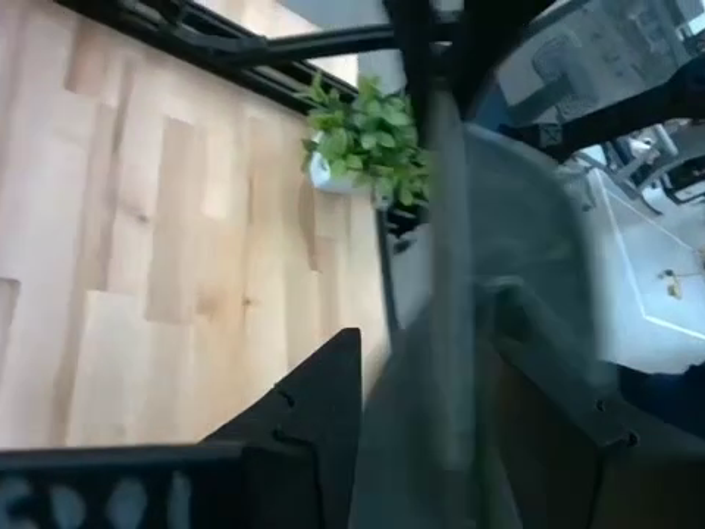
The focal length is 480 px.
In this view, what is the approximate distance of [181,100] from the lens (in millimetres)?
518

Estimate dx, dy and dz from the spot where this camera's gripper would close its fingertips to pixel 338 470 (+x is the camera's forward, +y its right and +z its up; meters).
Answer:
(-0.031, -0.020, -0.013)

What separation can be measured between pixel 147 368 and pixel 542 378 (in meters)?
0.380

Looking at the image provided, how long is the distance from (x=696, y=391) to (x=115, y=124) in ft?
2.708

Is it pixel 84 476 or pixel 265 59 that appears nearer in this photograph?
pixel 84 476

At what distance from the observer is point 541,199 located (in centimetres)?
23.8

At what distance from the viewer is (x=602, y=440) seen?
2.32 inches

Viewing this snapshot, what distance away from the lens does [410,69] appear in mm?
147

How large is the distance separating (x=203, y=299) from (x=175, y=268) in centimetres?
3.7

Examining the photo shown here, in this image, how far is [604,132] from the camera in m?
0.637

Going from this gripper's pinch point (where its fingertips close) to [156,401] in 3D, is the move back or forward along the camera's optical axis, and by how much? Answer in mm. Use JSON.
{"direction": "forward", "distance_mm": 282}

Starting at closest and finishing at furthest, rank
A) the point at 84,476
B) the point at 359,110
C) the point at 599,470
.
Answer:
the point at 84,476 < the point at 599,470 < the point at 359,110

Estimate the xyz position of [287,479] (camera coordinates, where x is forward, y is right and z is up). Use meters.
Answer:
(0.047, -0.006, -0.021)

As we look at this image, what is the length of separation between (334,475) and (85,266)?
0.389 meters

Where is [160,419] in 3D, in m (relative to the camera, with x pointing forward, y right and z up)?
(0.387, -0.152, -0.124)

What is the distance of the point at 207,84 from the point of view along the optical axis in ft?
1.792

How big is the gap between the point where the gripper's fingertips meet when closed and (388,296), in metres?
0.491

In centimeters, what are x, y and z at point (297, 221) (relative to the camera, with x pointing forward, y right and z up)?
(55.3, -6.2, 5.0)

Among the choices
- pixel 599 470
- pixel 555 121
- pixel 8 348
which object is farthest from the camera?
pixel 555 121

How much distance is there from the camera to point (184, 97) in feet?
1.712

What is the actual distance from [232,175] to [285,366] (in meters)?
0.211

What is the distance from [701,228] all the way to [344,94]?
4409mm

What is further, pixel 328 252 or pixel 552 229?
pixel 328 252

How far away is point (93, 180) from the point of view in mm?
428

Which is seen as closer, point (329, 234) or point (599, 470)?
point (599, 470)

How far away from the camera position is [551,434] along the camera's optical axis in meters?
0.070

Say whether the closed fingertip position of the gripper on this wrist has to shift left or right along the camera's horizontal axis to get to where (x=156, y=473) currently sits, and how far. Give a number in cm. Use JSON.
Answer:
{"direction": "left", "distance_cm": 3.2}
